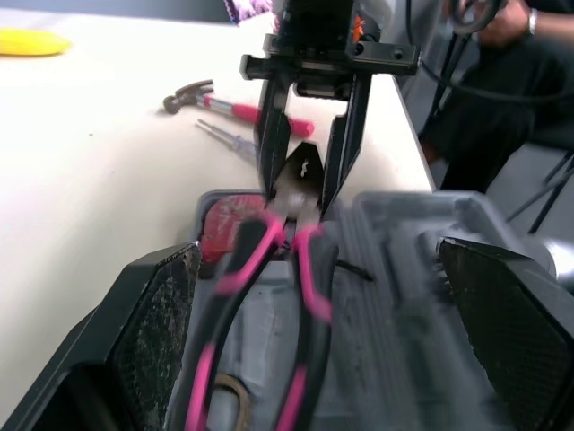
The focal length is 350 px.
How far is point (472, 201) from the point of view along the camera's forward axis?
286 millimetres

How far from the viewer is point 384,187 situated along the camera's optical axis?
12.73 inches

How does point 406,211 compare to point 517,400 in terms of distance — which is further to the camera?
point 406,211

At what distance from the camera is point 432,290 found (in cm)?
23.7

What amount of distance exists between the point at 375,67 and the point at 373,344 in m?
0.152

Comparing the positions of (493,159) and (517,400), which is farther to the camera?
(493,159)

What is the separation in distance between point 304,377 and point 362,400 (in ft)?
0.342

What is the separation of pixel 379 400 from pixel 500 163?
0.967 meters

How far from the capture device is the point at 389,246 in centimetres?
26.3

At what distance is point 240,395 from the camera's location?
186 millimetres

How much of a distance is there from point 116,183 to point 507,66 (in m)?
0.968

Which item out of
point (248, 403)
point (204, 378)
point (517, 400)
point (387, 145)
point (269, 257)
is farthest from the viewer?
point (387, 145)

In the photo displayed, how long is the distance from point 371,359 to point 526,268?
0.148 metres

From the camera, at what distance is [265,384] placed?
7.62 inches

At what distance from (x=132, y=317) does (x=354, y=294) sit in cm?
18.7

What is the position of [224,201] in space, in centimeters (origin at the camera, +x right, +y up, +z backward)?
(-5.2, 1.2, -27.7)

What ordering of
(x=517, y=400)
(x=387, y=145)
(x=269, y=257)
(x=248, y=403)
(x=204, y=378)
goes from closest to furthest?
1. (x=517, y=400)
2. (x=204, y=378)
3. (x=269, y=257)
4. (x=248, y=403)
5. (x=387, y=145)

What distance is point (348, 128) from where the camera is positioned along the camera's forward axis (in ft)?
0.544

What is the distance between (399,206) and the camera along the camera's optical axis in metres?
0.290

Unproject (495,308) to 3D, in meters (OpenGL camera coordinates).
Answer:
(0.044, -0.020, -0.076)

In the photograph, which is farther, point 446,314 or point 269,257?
point 446,314

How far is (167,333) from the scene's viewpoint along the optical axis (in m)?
0.074

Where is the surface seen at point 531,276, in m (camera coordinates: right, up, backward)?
(0.047, -0.012, -0.069)
